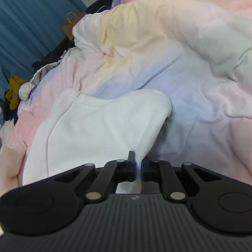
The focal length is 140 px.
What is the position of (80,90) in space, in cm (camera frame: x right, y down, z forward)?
(-10.8, -8.3, 32.3)

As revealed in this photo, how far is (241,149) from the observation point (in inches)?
4.21

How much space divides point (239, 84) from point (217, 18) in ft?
0.336

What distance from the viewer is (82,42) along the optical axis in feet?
1.476

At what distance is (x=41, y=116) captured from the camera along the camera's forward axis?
0.371m

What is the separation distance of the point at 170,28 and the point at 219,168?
0.214 m

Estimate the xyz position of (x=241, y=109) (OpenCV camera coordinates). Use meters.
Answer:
(0.122, -0.017, 0.116)

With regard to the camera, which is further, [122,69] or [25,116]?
[25,116]

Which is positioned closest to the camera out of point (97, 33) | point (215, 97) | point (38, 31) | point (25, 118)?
point (215, 97)

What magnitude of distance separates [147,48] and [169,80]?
87 mm

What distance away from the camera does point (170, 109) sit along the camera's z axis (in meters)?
0.151

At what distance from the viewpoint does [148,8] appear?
0.194m

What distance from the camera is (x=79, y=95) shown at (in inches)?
9.83

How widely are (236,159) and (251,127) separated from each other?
0.037 meters

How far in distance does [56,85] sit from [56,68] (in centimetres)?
12.7

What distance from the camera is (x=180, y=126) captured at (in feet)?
0.533

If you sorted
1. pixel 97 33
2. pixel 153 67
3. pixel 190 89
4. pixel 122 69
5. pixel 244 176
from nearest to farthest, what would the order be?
1. pixel 244 176
2. pixel 190 89
3. pixel 153 67
4. pixel 122 69
5. pixel 97 33

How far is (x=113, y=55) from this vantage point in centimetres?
31.5

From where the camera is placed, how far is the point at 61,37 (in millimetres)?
1337

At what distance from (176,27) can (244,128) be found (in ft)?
0.566

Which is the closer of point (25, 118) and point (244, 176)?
point (244, 176)

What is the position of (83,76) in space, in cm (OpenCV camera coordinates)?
(-11.0, -12.3, 33.9)

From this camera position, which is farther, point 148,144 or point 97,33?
point 97,33
